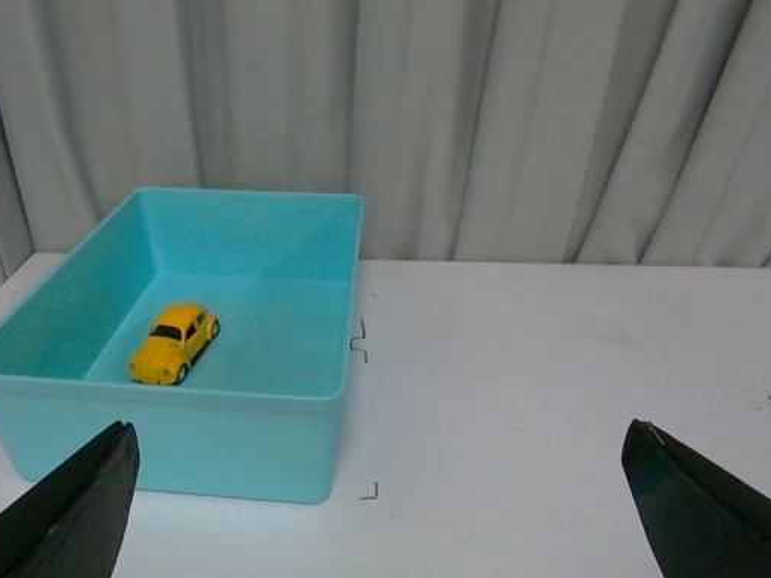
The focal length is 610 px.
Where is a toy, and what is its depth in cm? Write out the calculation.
Position in the image: (185, 327)
Edges: (150, 329), (194, 361)
Span in the image = sqrt((194 - 150)^2 + (361 - 329)^2) = 54 px
Actual span: about 4.5 cm
Depth = focal length * actual span / span in the image = 610 * 4.5 / 54 = 50.8 cm
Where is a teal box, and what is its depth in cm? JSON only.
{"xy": [298, 271], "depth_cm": 63.2}
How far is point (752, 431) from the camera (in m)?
0.47
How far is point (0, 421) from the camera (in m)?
0.37
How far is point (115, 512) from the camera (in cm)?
9.2
